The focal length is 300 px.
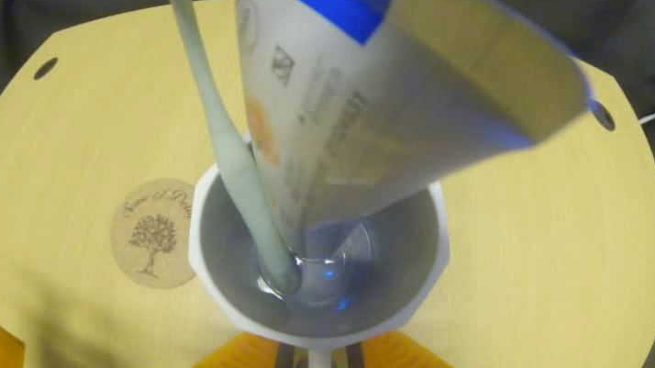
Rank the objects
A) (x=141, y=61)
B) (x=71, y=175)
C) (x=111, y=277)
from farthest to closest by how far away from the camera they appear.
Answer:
(x=141, y=61) > (x=71, y=175) > (x=111, y=277)

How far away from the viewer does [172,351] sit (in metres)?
0.15

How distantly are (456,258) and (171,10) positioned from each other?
0.50m

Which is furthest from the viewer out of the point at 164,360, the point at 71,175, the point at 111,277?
the point at 71,175

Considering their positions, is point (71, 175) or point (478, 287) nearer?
point (478, 287)

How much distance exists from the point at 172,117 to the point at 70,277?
0.18 metres

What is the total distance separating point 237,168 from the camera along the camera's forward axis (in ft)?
0.27

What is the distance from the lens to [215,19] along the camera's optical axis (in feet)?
1.03

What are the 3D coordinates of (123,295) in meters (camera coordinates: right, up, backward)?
(-0.145, -0.087, -0.165)

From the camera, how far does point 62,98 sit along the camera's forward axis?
0.25 meters

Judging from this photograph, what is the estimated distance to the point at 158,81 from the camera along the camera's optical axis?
0.26 metres

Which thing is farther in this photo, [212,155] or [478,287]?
[212,155]

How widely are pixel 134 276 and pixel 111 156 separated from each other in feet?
0.41

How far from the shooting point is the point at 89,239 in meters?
0.18

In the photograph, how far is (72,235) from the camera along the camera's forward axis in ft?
0.59

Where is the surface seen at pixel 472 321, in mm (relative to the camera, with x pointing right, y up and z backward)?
(100, -102, -167)

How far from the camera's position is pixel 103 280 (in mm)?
168

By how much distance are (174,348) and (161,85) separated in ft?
0.86

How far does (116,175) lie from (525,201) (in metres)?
0.34

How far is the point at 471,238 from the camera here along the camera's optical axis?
0.637 feet

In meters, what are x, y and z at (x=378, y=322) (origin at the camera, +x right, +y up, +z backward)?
(0.015, -0.043, -0.074)

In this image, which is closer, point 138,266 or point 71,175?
point 138,266

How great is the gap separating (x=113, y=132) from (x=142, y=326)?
19.5 cm
